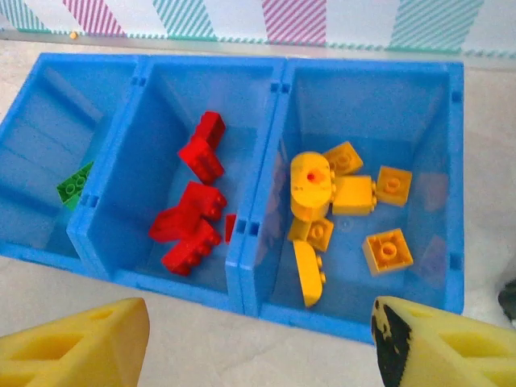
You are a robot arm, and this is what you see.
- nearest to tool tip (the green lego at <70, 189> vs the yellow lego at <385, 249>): The yellow lego.
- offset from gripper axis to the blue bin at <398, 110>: Right: 144 mm, up: 7 mm.
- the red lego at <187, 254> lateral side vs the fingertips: Left.
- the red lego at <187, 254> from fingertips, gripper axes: Left: 72 mm, down: 130 mm, forward: 202 mm.
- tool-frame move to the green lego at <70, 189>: Left: 244 mm, down: 103 mm, forward: 305 mm.
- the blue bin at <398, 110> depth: 321 mm.
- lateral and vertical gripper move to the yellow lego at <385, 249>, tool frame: Right: 119 mm, down: 102 mm.
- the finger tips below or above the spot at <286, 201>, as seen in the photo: Below.
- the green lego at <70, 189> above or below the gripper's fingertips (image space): Above.
